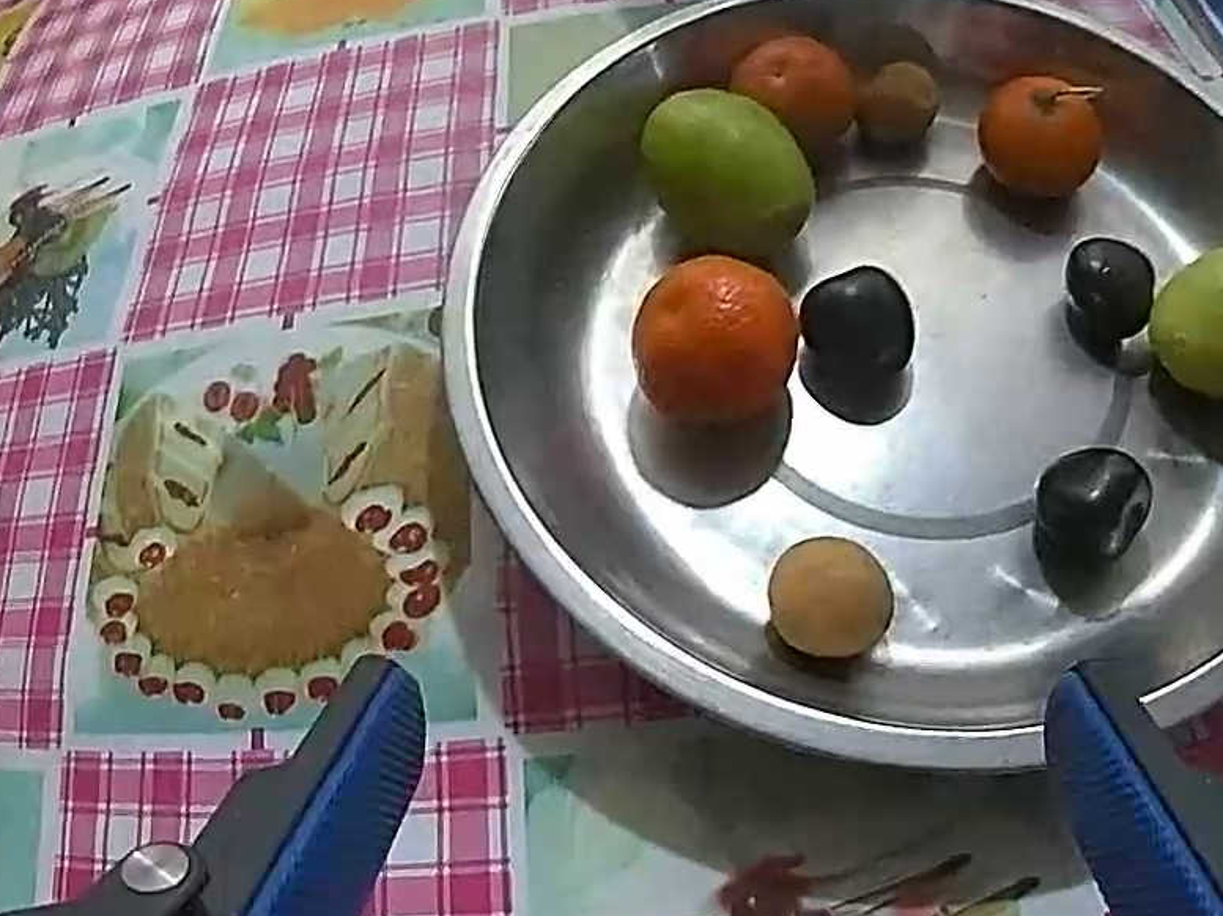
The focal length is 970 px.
> Quick one: is the small tan fruit at (831, 603) under 5 centimeters wide? Reply YES or NO.
YES.
> Which sits closer to the camera, the small tan fruit at (831, 603) or the silver bowl at (649, 526), in this frame?
small tan fruit
